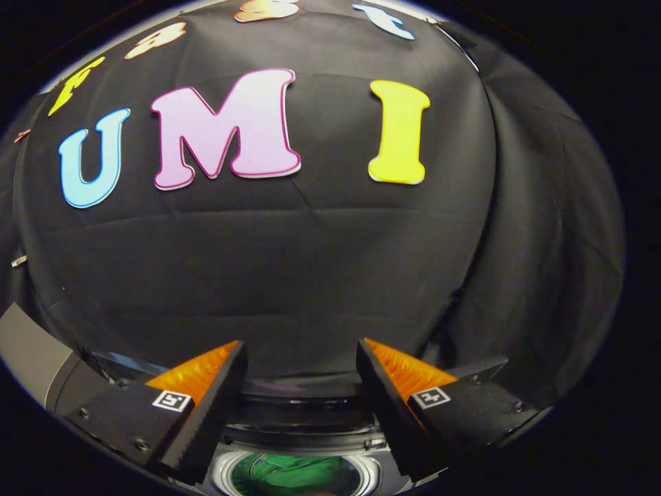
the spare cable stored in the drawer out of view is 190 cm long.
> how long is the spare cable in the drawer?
190 cm
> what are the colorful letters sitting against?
a black cloth
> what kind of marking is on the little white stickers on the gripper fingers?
small black-and-white square tag patterns
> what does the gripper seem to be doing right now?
nothing much, just held open and empty
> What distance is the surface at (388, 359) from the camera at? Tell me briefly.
Estimated at 11.8cm.
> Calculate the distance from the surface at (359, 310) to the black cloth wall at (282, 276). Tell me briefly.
26.2cm or so.
